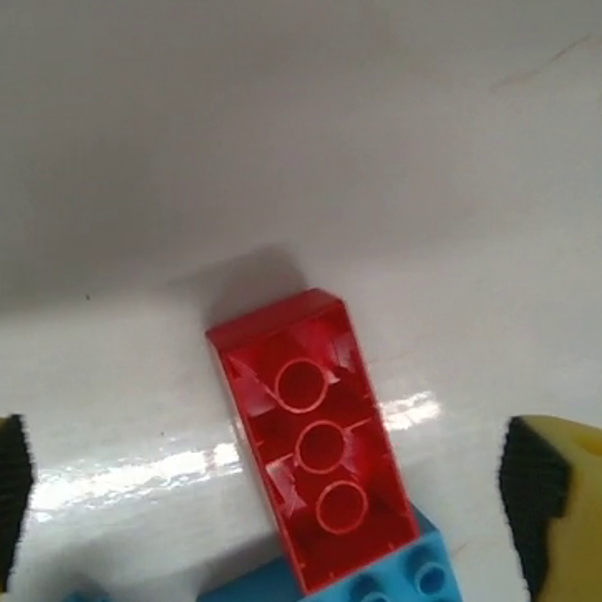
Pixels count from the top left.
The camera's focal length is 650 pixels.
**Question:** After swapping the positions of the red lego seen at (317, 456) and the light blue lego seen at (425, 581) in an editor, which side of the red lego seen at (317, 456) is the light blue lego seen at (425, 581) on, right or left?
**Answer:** left

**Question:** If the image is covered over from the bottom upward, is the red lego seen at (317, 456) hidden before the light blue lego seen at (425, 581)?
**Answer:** no

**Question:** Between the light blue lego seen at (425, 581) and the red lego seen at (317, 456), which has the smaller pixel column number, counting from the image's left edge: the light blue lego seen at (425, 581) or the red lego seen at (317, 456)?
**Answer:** the red lego

